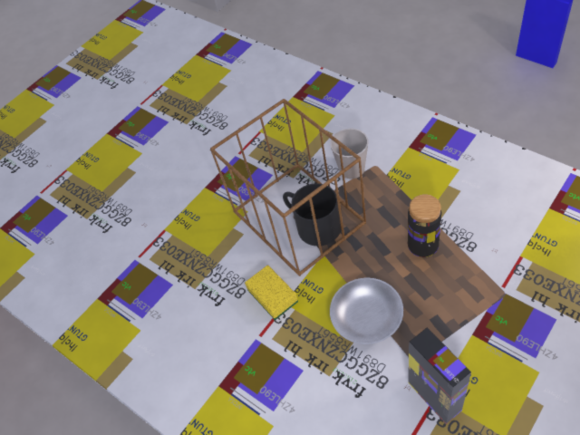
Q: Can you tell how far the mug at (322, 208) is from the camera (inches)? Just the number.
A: 50
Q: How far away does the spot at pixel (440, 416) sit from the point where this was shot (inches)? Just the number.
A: 39
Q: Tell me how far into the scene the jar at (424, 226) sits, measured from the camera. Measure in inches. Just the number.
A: 43
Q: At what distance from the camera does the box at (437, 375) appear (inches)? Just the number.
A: 35
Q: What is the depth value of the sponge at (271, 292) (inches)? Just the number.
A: 45
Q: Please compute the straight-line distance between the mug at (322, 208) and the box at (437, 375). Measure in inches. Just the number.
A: 19
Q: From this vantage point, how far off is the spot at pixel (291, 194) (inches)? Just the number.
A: 48
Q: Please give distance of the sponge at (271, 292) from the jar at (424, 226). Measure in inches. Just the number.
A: 12
